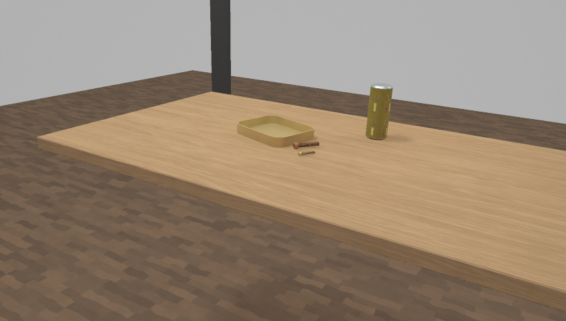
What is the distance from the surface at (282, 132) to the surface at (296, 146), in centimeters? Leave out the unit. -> 12.3
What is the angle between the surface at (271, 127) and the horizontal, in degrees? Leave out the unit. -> 0
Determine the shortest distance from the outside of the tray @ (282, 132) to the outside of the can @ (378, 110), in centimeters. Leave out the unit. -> 13.4
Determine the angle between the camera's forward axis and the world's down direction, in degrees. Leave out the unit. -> 69
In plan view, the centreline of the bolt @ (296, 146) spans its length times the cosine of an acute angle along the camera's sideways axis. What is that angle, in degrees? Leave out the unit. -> 21
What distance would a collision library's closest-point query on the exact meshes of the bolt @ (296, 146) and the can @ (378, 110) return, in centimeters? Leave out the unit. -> 15.0
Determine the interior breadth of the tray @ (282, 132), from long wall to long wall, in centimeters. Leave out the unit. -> 13.0
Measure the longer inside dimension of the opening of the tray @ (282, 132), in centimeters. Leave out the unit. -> 16.3
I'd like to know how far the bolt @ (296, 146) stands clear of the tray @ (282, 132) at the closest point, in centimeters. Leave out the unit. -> 1.5
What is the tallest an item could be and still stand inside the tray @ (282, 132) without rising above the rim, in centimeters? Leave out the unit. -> 2.1
